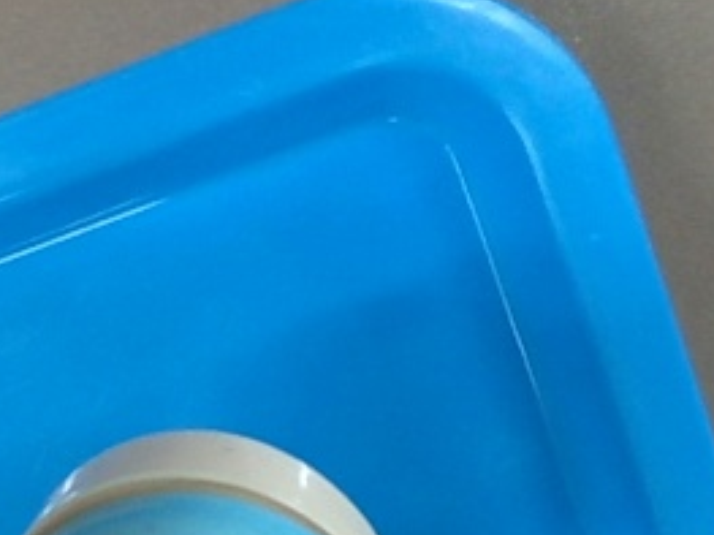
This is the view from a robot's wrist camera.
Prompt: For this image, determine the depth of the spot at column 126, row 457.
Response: 14.5 cm.

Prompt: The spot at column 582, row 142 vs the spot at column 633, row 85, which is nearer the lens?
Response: The spot at column 582, row 142.

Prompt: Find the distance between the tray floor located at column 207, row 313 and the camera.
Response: 20.7 cm.

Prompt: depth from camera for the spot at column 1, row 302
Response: 20.7 cm.

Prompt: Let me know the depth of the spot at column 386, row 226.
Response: 20.4 cm.

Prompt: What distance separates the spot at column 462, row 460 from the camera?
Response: 21.3 cm.

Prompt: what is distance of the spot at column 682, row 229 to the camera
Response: 20.6 cm.

